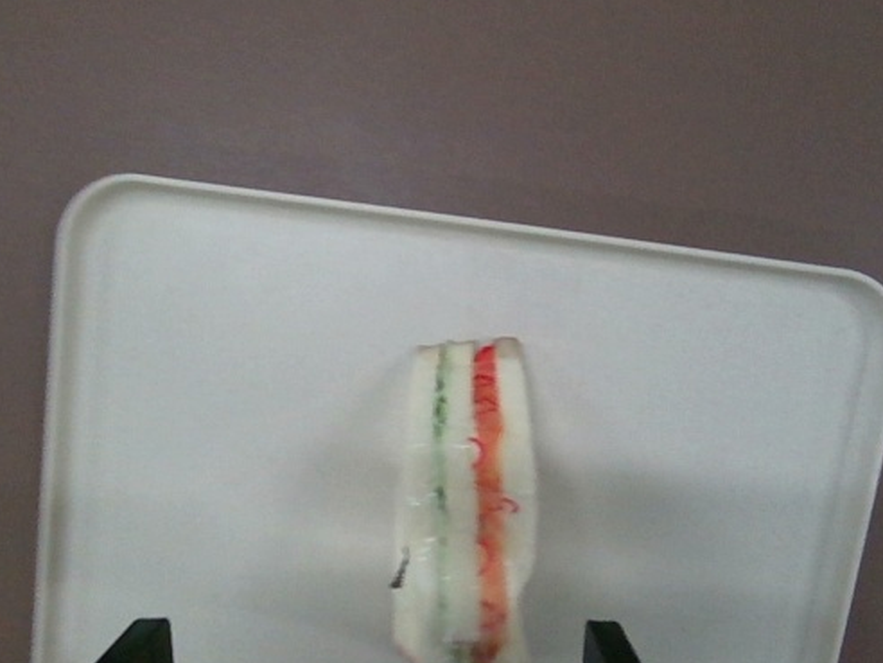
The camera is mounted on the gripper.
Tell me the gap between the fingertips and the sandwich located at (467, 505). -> 10.5 centimetres.
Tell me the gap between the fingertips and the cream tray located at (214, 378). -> 19.3 centimetres.
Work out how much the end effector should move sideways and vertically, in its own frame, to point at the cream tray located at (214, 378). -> 8.9 centimetres to the left, 3.8 centimetres up.
